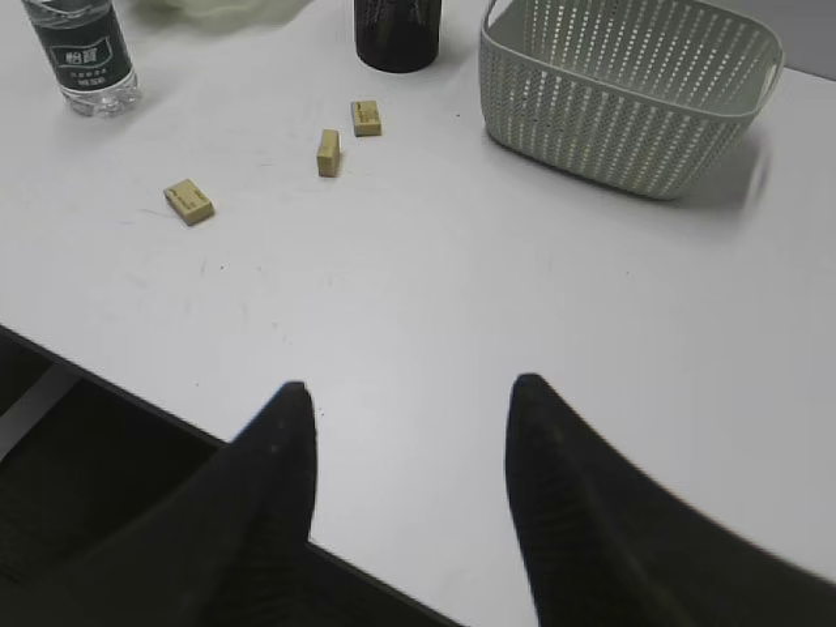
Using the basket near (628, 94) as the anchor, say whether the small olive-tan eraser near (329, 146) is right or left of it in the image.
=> Left.
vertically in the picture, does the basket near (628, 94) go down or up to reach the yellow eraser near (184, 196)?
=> Down.
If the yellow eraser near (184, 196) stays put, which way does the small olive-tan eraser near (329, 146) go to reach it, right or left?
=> Left.
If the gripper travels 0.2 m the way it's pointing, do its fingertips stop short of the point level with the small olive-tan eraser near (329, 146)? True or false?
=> True.
